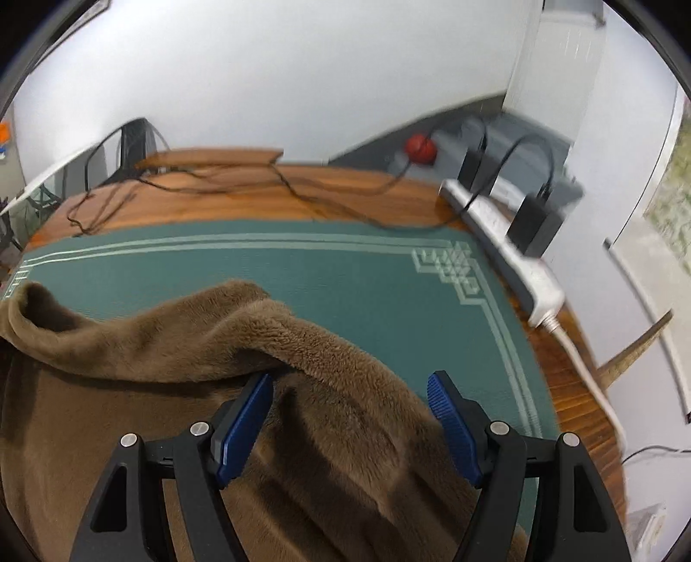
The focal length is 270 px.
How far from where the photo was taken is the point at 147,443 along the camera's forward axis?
0.060 meters

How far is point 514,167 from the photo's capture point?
97.5 centimetres

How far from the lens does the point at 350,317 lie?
8.20 inches

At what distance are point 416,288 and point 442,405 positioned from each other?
6.14 inches

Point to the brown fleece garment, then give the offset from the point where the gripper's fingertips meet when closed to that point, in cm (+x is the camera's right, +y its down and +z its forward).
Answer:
(302, 389), offset (-2.5, 0.6, -0.3)

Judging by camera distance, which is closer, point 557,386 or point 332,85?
point 557,386

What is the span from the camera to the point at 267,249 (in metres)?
0.245

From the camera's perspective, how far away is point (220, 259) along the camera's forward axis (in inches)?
9.00

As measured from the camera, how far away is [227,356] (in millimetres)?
118

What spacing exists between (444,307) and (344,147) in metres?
1.561

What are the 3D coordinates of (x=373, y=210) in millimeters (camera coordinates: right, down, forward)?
(29, -116, 317)

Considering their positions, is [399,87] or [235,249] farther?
[399,87]

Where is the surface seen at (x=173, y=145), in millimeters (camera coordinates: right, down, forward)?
(-1148, -1030, 1204)

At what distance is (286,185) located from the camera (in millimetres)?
335

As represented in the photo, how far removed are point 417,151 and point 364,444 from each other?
5.227 feet

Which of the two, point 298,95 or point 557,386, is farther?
point 298,95

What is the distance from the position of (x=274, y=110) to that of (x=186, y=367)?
1620 mm

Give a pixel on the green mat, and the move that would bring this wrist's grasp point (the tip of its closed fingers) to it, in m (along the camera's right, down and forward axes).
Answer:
(345, 267), offset (-0.006, -0.070, 0.114)

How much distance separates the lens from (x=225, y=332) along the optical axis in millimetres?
117
